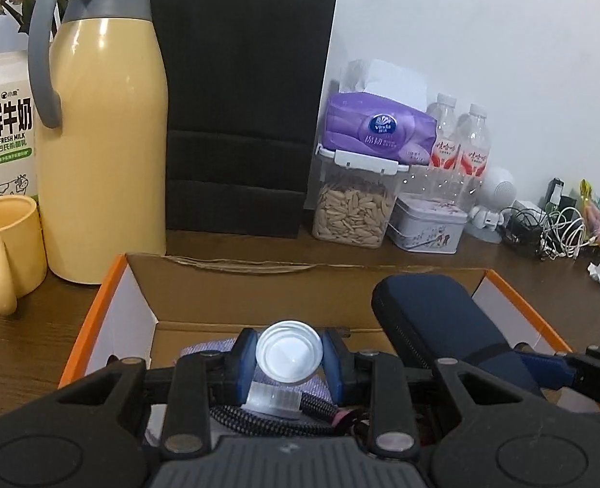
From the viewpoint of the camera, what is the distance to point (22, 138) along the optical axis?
321 mm

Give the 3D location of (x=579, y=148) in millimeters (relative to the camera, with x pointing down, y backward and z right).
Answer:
(-215, -610, 630)

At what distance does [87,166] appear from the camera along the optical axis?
0.264 meters

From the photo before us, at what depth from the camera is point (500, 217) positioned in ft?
1.987

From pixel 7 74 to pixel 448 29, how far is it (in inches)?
24.82

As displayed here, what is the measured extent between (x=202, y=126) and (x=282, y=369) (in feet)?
1.156

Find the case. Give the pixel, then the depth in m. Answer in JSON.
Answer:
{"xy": [433, 317], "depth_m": 0.171}

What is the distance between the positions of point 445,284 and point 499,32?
0.561 m

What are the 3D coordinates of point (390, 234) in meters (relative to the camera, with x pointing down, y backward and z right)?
(-0.014, -0.522, 0.133)

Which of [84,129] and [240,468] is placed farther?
[84,129]

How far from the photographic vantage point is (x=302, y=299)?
28.9 centimetres

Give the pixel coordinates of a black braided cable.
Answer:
(255,424)

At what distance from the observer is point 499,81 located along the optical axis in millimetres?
529

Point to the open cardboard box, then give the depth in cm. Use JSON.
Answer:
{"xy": [293, 269], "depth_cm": 27.5}

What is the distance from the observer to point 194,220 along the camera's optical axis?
451 mm

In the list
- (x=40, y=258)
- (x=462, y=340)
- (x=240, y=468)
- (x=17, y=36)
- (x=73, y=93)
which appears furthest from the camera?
(x=17, y=36)

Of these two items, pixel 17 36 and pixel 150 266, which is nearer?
pixel 150 266

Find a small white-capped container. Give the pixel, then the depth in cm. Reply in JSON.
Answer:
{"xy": [289, 351], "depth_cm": 13.4}

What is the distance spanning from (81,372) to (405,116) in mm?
405

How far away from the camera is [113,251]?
12.16 inches

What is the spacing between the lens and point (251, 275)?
27.2 cm
